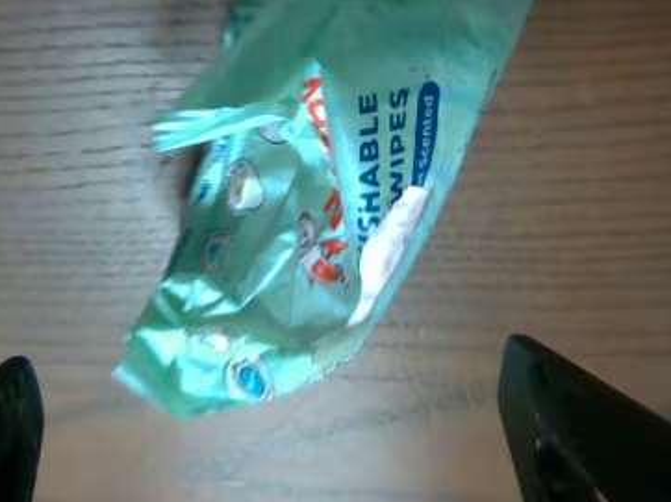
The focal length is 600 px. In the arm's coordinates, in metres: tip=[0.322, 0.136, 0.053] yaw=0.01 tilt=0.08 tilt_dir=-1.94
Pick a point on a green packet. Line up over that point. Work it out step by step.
Green packet: at (336, 100)
Spot straight below the gripper: (258, 274)
Offset right in the image: about 0.011 m
Offset up in the image: about 0.044 m
Image right, in the arm's axes = (cos(yaw), sin(yaw)) = (cos(0.01), sin(0.01)) = (1.000, 0.010)
Image up, in the arm's axes = (-sin(yaw), cos(yaw)) = (-0.010, 1.000)
Move = offset right * image right + offset up * image up = 0.011 * (1.000, 0.010) + 0.044 * (-0.010, 1.000) = (0.011, 0.044) m
Target = tip + move = (0.322, 0.136) + (0.011, 0.044) = (0.333, 0.180) m
Length of the move = sqrt(0.011^2 + 0.044^2) = 0.045 m
Lined up before the move (within 0.02 m)? 0.045 >= 0.02, so no
